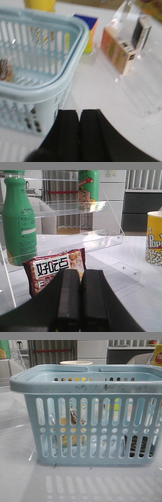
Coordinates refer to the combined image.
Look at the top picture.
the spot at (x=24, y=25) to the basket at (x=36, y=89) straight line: 23.7 cm
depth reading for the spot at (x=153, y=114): 42.8 cm
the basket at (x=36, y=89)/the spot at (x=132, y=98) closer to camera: The basket at (x=36, y=89)
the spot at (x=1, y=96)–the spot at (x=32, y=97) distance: 4.6 cm
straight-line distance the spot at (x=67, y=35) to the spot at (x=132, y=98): 24.2 cm
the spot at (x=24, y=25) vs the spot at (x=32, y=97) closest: The spot at (x=32, y=97)
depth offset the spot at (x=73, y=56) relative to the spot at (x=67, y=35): -12.2 cm
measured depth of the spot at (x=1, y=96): 23.1 cm
